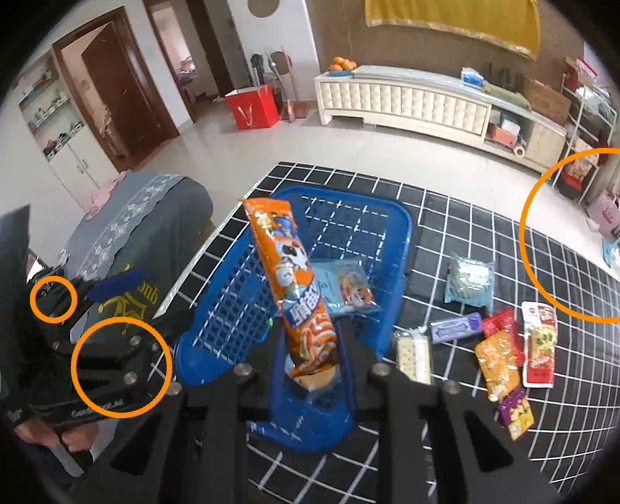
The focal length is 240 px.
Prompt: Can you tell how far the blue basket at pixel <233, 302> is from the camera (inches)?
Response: 10.2 inches

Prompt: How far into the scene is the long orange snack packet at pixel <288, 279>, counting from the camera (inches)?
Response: 4.5 inches

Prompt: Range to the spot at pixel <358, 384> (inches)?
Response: 2.9 inches

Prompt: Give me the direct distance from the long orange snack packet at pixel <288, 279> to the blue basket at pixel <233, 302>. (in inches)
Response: 6.6 inches

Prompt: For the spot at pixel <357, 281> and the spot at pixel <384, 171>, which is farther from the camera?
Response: the spot at pixel <384, 171>

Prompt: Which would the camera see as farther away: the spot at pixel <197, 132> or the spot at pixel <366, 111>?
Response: the spot at pixel <197, 132>

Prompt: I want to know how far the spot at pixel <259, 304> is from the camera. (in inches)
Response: 12.2 inches

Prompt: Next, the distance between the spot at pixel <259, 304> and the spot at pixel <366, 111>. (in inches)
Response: 60.4 inches

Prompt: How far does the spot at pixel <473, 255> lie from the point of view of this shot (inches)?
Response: 13.0 inches

